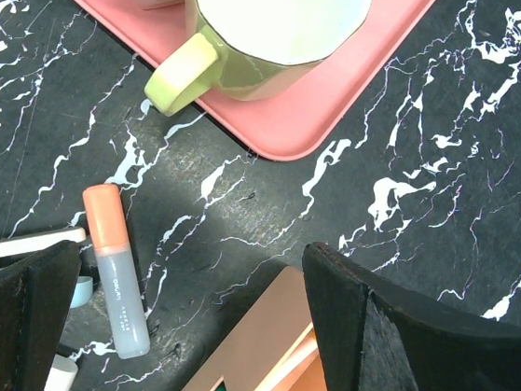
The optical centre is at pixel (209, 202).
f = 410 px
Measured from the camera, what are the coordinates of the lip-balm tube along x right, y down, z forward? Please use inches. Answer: (-2.8, -0.2, 10.3)
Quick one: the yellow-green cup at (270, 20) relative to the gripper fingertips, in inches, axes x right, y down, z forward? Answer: (1.3, -3.8, 1.0)
